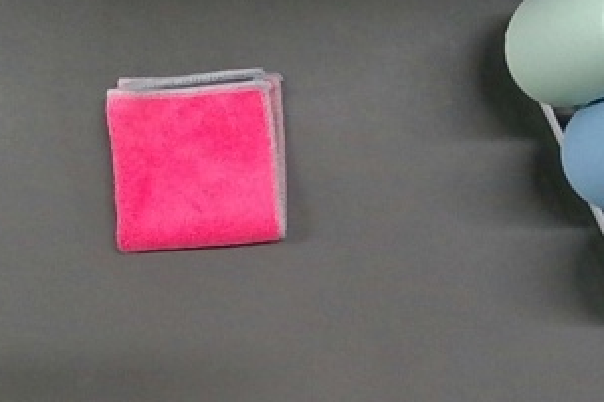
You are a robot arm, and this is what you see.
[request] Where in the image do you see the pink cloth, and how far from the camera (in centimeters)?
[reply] 197,169, 54 centimeters
